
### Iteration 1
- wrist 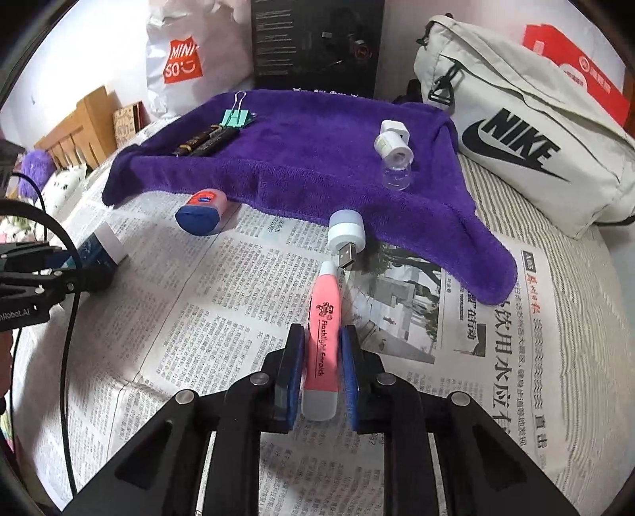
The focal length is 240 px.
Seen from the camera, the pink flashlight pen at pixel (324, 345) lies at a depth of 113 millimeters.
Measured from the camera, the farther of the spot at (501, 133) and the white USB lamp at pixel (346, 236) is the spot at (501, 133).
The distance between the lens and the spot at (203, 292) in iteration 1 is 140 millimeters.

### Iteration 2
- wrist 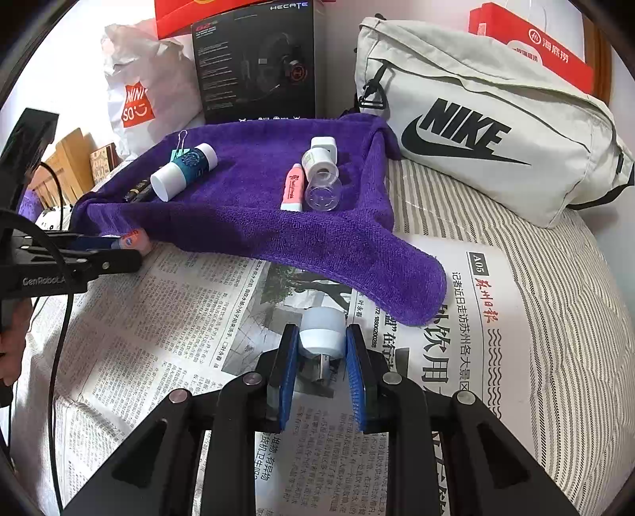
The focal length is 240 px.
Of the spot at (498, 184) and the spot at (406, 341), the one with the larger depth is the spot at (498, 184).
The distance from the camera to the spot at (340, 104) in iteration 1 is 267 millimeters.

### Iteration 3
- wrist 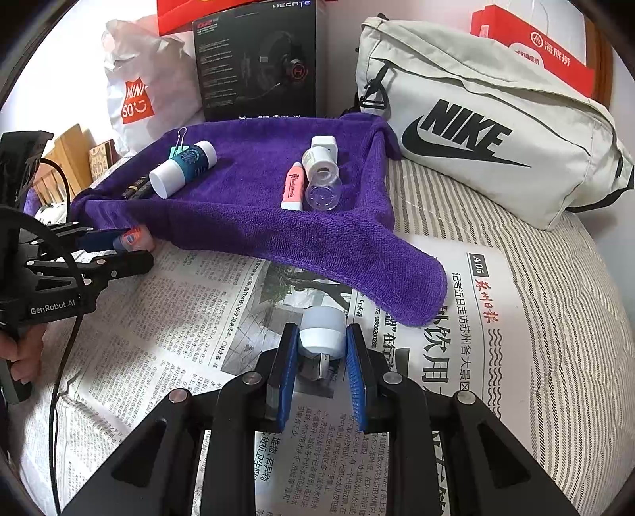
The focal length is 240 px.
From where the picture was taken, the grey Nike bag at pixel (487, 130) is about 170 millimeters away.
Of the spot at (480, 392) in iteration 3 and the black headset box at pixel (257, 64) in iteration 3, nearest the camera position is the spot at (480, 392) in iteration 3.
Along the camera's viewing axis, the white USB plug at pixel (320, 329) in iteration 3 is 108 millimeters out.
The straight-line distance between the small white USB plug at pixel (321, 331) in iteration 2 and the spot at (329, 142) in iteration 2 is 202 millimeters.
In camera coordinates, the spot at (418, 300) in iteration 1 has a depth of 141 millimeters.
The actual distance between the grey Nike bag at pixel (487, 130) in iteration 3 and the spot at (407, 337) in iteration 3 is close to 213 millimeters.
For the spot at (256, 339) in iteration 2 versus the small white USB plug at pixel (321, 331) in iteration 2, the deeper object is the spot at (256, 339) in iteration 2.
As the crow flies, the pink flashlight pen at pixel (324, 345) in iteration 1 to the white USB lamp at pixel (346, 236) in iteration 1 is 64 millimeters.
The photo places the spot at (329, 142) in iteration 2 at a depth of 230 millimeters.
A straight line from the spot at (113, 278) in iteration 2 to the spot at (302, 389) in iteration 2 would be 188 millimeters long.
